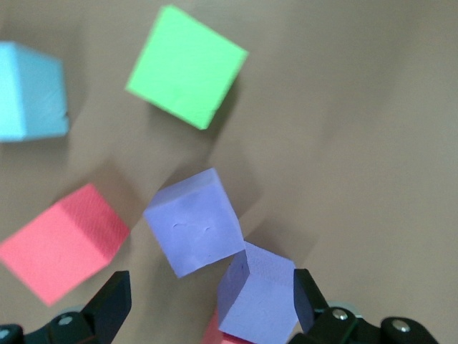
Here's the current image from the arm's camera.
The lateral correction needed for the light blue block at (32, 84) is to the left.
Along the gripper's pointing direction, the cube at (187, 68) lies ahead of the fingertips by 3 centimeters.
Aiming the tool tip at the cube at (187, 68) without moving forward requires 2 centimeters left and 13 centimeters up.
